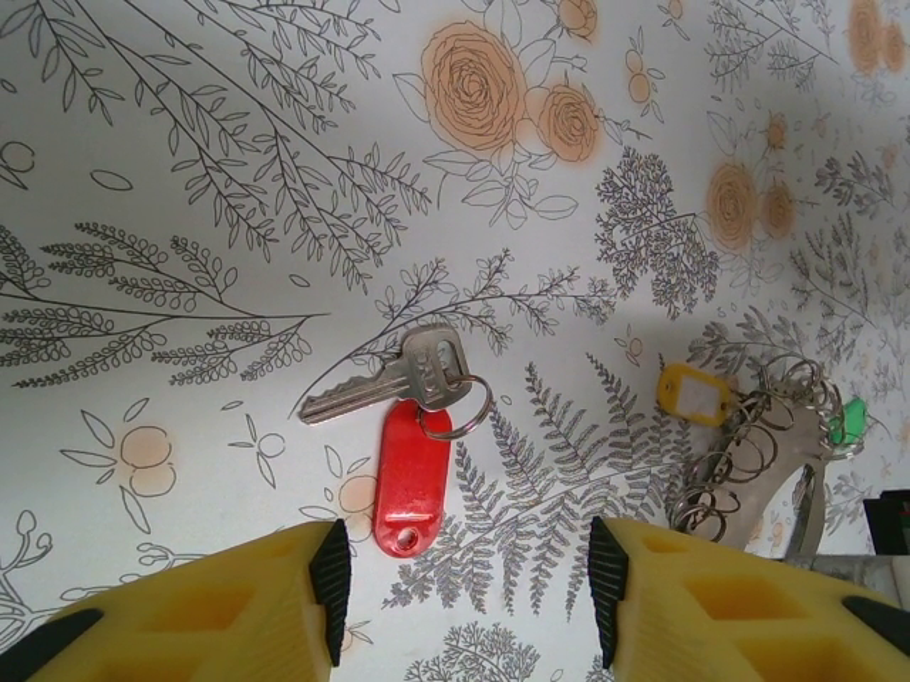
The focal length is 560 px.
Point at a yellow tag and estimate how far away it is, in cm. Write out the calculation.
Pixel: (693, 394)
Edge pixels: (685, 419), (703, 371)
Size in pixels = √((703 − 685)² + (419 − 371)²) = 51 px
Real size ≈ 2.4 cm
Depth = focal length × real size / size in pixels = 560 × 2.4 / 51 = 26.4 cm
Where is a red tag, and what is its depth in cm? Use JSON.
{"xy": [410, 476], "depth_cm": 16.6}
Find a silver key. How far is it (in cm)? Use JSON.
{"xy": [384, 381], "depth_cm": 16.1}
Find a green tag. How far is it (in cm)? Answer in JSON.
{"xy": [850, 422], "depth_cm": 33.6}
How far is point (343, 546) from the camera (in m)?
0.091
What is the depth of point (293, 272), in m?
0.147
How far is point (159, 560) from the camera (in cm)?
13.3
